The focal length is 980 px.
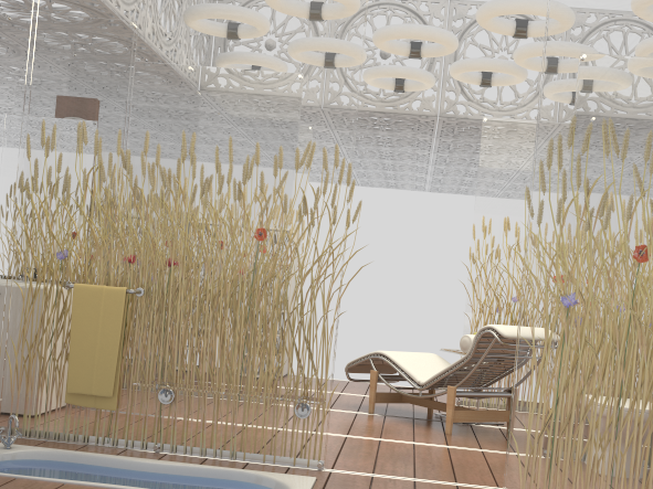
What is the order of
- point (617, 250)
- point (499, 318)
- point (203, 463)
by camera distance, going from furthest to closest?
point (499, 318)
point (203, 463)
point (617, 250)

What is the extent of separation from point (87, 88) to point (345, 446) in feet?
8.47

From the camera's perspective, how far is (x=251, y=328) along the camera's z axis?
516 cm

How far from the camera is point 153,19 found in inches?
208

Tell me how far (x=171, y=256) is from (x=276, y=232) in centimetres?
58

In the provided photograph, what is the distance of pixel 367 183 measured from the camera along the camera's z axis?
17.2 metres

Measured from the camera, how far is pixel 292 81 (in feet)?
17.1

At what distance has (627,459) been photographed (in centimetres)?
375

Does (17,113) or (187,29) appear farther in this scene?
(17,113)

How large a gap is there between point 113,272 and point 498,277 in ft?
14.5

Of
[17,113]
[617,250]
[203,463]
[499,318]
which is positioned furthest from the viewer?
[499,318]

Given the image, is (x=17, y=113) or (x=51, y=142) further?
(x=17, y=113)

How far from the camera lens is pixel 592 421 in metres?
3.77

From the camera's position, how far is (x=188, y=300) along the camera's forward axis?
5198 mm

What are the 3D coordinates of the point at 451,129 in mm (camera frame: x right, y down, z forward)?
(1367, -1256, 10779)

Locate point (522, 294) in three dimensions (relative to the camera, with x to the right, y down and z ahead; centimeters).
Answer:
(78, 20, 389)

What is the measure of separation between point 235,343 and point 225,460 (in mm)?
620

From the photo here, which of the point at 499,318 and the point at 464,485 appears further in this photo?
the point at 499,318

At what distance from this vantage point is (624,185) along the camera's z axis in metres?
3.80

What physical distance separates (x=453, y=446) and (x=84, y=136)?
3.04 m

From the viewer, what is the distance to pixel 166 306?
17.1 feet

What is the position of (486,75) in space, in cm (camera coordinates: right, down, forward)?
(151, -159, 930)

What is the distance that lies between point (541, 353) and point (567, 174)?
27.7 inches
